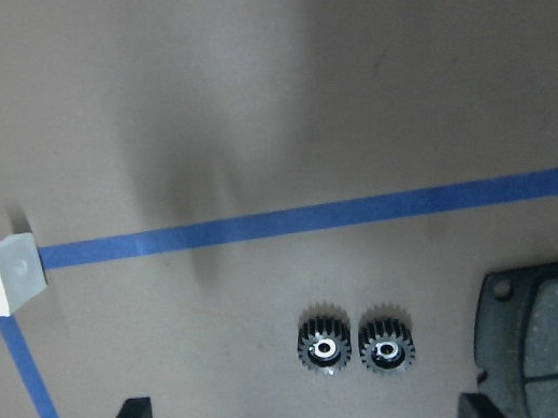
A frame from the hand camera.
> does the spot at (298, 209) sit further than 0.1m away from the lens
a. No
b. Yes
b
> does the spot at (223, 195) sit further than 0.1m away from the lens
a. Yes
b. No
a
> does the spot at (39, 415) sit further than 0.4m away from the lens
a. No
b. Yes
a
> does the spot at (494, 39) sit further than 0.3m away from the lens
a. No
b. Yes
a
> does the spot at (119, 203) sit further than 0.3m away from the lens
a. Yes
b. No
b
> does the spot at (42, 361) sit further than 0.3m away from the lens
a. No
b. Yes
a
